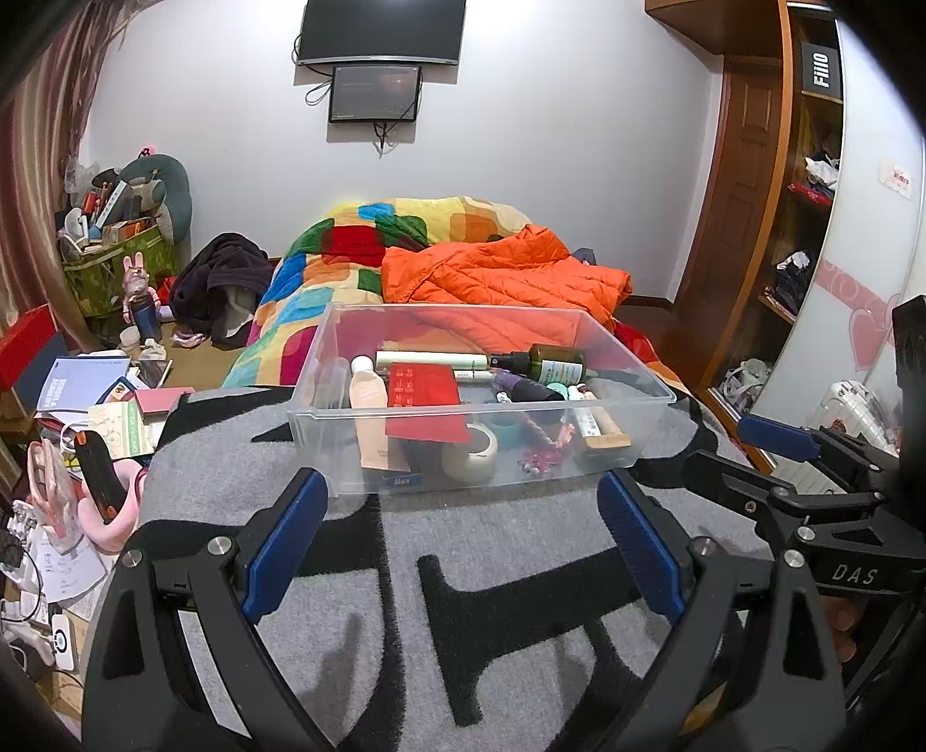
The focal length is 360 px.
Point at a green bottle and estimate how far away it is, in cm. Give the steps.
Location: (548, 364)
Opposite edges: (488, 360), (585, 367)
Apparent size = √((585 − 488)² + (367 − 360)²) = 97 px
True size ≈ 9.4 cm
Depth = focal length × true size / apparent size = 360 × 9.4 / 97 = 34.9 cm
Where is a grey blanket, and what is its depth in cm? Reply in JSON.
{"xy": [461, 620], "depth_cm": 15.1}
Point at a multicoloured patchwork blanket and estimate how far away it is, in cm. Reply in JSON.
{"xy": [333, 262], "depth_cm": 75.1}
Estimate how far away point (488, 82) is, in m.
1.278
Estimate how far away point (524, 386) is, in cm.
28.4
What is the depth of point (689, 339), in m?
2.002
